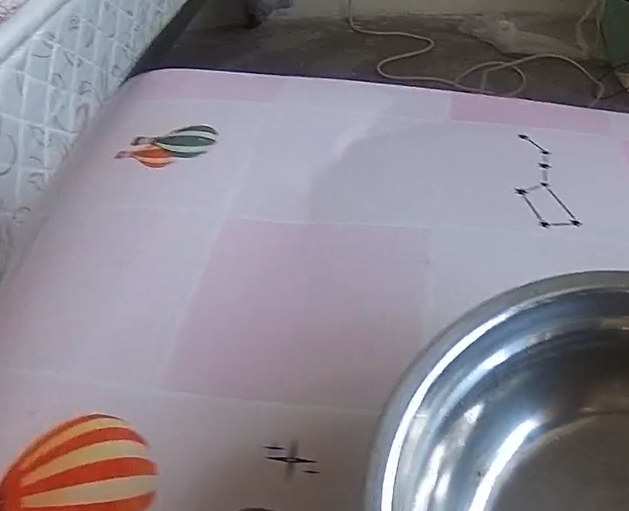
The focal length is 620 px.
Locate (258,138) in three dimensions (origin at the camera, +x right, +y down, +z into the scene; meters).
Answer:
(-0.033, -0.067, 0.343)

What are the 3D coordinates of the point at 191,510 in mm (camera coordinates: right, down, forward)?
(-45, 84, 194)

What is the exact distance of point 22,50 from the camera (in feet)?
2.110

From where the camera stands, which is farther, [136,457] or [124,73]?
[124,73]

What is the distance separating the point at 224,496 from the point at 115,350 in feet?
0.276

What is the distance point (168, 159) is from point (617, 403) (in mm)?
260

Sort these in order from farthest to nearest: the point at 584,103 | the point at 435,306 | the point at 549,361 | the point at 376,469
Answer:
the point at 584,103
the point at 435,306
the point at 549,361
the point at 376,469

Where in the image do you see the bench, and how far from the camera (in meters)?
[292,289], 0.261 meters

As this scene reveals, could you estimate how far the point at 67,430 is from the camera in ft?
0.725

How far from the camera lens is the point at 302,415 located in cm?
21.7

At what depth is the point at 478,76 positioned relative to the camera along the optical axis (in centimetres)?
132.0

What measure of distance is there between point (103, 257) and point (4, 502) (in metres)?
0.125

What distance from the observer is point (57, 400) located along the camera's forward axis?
232mm

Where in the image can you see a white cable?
(401, 76)

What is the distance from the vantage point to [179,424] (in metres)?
0.219

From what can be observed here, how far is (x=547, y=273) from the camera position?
0.254 meters

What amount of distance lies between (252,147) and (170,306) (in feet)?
0.375

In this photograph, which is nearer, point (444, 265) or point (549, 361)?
point (549, 361)

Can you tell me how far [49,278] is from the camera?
0.926 feet
